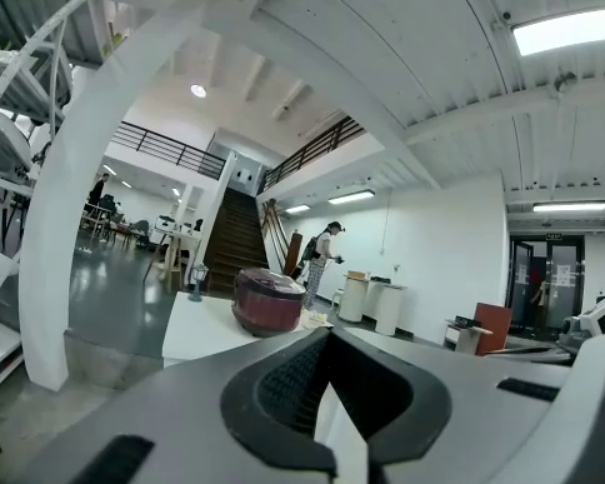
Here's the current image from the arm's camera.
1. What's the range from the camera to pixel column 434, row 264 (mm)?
2370 mm
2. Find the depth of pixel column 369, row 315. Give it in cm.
313.2 cm
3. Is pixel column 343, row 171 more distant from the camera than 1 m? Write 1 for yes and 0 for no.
1
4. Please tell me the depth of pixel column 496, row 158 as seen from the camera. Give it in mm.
1541 mm
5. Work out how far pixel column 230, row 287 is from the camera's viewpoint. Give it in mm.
3023 mm
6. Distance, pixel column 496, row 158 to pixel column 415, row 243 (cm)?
171.8 cm
